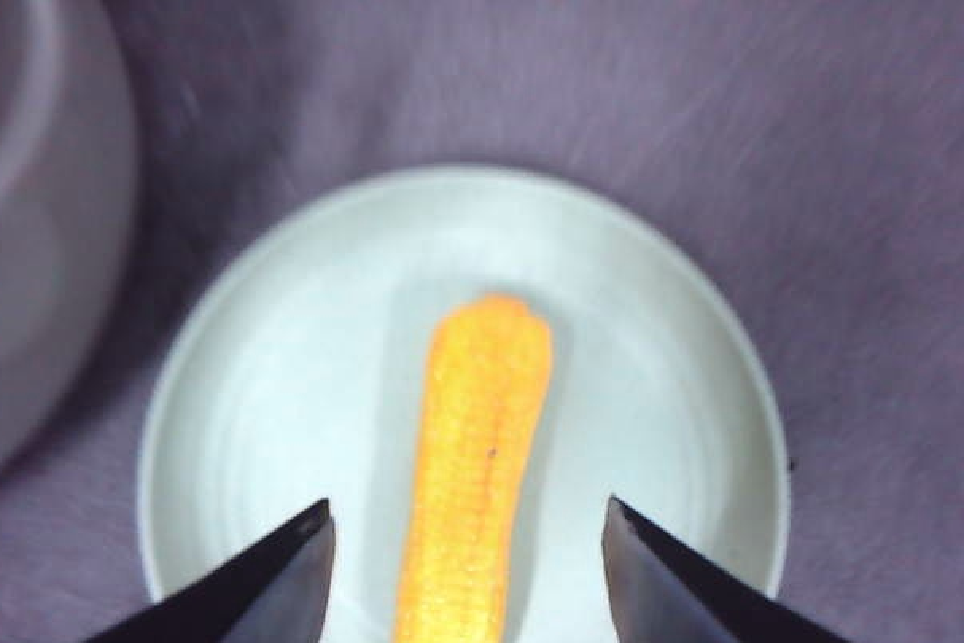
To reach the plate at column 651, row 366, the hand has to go right.
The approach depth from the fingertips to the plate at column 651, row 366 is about 11.6 cm.
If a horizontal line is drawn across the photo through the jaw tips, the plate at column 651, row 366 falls above it.
